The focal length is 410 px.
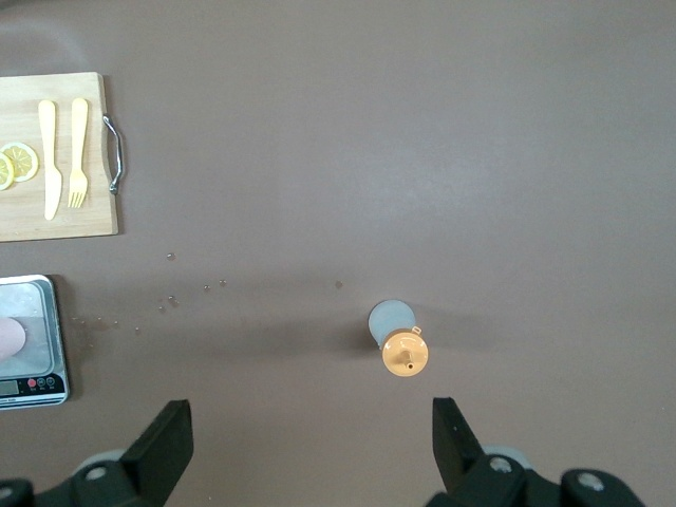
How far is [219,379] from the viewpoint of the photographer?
2.108ft

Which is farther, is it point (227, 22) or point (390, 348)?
point (227, 22)

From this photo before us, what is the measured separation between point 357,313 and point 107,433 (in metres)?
0.450

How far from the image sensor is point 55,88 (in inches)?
23.75

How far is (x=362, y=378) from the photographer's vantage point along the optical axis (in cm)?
63.6

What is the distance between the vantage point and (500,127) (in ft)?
1.977

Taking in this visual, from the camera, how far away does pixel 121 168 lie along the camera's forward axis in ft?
2.019

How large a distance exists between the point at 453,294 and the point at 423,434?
228mm

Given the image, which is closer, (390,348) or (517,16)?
(390,348)

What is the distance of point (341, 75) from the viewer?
23.73 inches

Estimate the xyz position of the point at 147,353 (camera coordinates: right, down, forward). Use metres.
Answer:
(-0.305, 0.155, 0.642)

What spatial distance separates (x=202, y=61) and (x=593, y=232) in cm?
64.0

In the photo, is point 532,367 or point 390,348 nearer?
point 390,348

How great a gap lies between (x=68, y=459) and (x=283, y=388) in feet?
1.232

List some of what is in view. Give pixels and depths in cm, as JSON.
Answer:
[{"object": "bottle", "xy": [400, 338], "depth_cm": 46.0}]

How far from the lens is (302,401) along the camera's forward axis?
642mm

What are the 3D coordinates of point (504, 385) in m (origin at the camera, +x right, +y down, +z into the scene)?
(0.254, 0.202, 0.632)

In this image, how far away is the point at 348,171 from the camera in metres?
0.613
